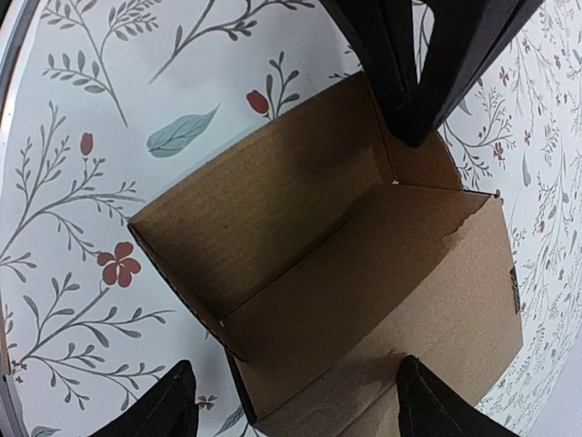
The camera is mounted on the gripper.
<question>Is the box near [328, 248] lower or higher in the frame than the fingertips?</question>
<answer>In the frame, the box near [328, 248] appears higher than the fingertips.</answer>
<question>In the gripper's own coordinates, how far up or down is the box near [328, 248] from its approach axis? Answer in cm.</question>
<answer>For the arm to point straight at the box near [328, 248], its up/down shift in the gripper's frame is 2 centimetres up.</answer>
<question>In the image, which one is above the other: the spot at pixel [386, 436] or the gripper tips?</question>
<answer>The gripper tips appear above the spot at pixel [386, 436] in the image.</answer>
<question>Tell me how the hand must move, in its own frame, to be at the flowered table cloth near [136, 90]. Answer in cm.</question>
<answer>It's 6 centimetres to the left, 9 centimetres up and 5 centimetres forward in the gripper's frame.</answer>
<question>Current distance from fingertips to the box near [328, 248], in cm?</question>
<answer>5 centimetres away.</answer>
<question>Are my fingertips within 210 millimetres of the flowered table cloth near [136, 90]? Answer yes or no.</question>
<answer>Yes.</answer>
